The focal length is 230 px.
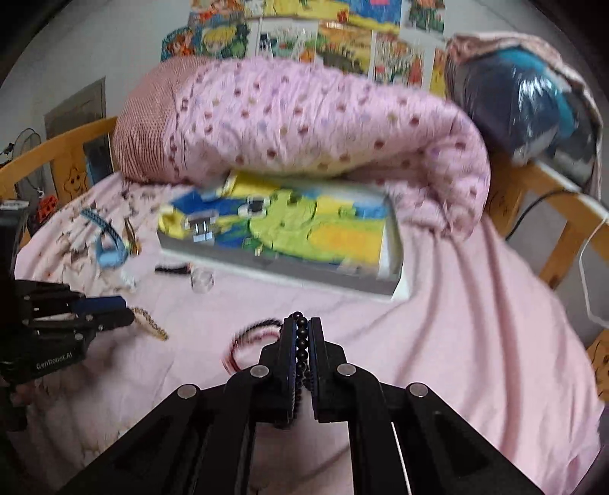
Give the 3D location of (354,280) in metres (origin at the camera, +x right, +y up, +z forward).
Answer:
(0.062, -0.018, 0.265)

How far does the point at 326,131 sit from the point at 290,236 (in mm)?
192

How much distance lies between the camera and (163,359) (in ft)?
0.612

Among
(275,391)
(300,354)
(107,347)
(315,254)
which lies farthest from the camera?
(315,254)

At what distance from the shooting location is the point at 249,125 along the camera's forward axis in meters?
0.370

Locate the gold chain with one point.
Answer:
(152, 324)

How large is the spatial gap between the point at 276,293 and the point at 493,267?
0.358m

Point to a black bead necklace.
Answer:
(300, 342)

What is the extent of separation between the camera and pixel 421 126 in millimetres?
310

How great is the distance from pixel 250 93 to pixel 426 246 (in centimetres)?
45.7

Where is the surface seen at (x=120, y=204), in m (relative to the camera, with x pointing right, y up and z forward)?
(-0.428, 0.144, 0.420)

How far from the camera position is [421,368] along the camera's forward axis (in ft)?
0.623

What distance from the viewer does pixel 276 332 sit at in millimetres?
228

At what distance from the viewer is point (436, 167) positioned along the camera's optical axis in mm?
358

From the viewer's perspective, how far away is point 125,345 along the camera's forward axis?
18.6 centimetres

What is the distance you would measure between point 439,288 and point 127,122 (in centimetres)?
75.5

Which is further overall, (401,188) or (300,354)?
(401,188)

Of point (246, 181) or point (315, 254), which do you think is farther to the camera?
point (246, 181)

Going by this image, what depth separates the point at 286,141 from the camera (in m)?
0.375
